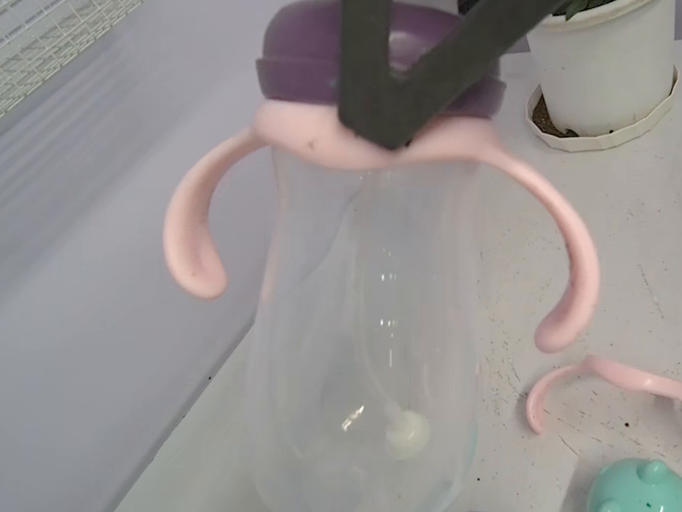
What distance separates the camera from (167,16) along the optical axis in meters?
0.53

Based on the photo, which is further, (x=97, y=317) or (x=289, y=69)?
(x=97, y=317)

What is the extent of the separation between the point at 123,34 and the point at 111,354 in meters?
0.29

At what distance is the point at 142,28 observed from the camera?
521 mm

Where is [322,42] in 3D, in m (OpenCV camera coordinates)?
(-0.003, -0.044, 0.113)

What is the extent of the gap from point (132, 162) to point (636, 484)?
1.651ft

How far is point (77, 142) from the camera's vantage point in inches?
19.70

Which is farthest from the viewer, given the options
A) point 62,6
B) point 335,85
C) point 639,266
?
point 62,6

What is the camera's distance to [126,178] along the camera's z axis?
20.87 inches

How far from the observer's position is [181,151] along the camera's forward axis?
1.835ft

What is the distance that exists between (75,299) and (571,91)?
520mm

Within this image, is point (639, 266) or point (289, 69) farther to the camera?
point (639, 266)

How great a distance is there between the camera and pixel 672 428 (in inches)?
11.73

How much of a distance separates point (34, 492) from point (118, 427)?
0.08 metres

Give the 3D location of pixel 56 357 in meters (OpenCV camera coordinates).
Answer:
(-0.256, 0.090, 0.514)

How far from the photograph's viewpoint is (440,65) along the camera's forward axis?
0.10 meters

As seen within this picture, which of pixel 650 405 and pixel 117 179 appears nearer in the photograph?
pixel 650 405

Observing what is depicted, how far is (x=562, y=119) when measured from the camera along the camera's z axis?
51.7cm

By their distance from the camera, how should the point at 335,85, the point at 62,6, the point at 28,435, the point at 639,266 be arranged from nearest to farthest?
the point at 335,85 → the point at 639,266 → the point at 62,6 → the point at 28,435

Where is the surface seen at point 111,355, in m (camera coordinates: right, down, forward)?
(-0.222, 0.094, 0.544)

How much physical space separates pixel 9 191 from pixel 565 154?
525mm

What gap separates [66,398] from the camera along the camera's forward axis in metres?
0.52

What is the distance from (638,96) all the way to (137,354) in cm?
57.1
